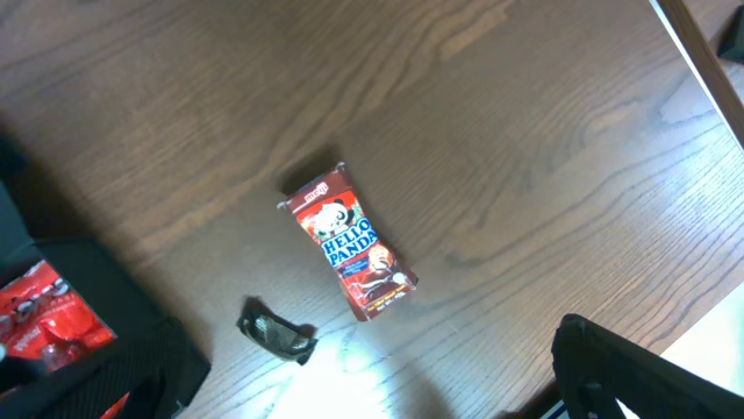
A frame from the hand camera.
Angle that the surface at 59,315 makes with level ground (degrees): 19°
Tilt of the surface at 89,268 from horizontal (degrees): 89°
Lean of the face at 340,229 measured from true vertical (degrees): 72°
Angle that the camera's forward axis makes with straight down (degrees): 9°
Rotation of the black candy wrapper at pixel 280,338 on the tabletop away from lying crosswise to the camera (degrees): 29°
